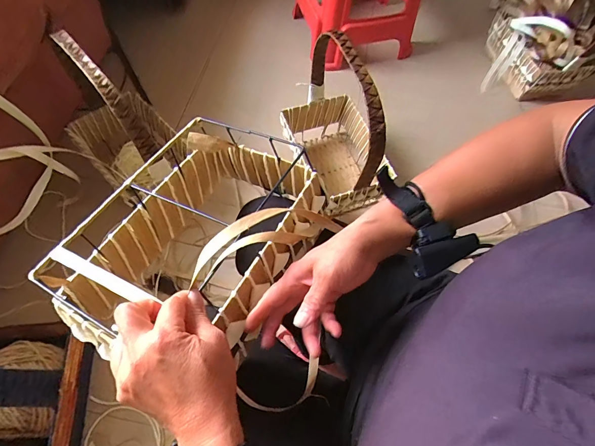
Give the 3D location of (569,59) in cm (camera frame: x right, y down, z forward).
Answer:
(96.3, -57.7, 121.6)

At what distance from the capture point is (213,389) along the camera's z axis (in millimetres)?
266

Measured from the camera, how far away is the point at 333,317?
0.393m

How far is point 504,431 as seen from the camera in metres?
0.205

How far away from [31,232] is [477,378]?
118.8 cm

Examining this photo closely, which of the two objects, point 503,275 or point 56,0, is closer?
point 503,275

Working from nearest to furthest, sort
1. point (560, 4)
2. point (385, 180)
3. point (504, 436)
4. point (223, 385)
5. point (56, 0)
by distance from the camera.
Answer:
point (504, 436) → point (223, 385) → point (385, 180) → point (56, 0) → point (560, 4)

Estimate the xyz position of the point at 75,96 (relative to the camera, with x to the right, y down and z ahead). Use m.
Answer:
(-0.653, -0.371, 1.012)

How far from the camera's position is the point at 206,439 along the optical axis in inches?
10.01

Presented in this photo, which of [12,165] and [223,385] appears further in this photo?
[12,165]

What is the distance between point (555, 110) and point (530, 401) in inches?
11.19

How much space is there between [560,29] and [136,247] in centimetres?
159.9

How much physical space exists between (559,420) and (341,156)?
104.2cm

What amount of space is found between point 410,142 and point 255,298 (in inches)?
45.30

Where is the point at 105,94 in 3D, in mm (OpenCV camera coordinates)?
(-401, -269, 718)

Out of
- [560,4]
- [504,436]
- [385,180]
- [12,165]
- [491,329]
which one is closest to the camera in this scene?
[504,436]

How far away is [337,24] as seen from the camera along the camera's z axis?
4.316 ft

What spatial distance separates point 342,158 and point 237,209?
0.398 m

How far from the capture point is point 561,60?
48.01 inches

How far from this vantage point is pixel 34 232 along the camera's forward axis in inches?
39.69

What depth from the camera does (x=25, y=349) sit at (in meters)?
0.739

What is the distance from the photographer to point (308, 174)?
1.599 feet

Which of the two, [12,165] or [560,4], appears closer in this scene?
[12,165]
